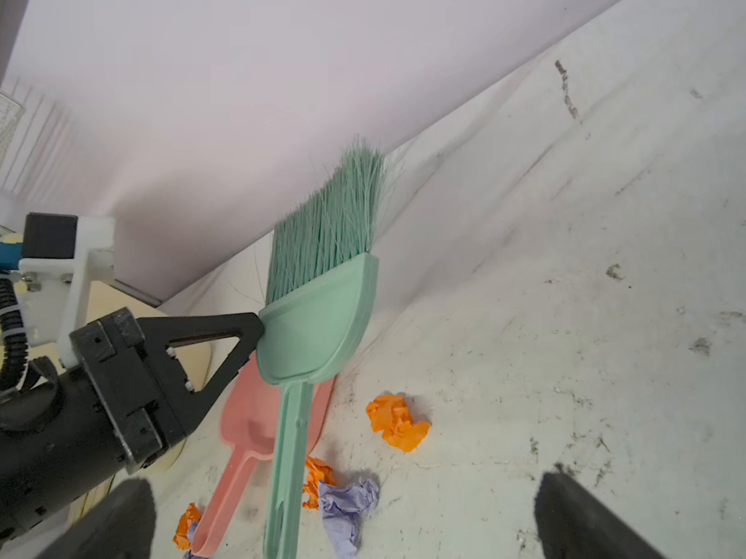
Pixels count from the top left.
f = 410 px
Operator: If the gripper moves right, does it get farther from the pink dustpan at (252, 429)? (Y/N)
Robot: Y.
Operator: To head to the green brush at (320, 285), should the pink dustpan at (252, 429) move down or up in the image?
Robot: up
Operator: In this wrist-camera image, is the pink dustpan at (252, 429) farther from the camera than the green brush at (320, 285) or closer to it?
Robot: farther
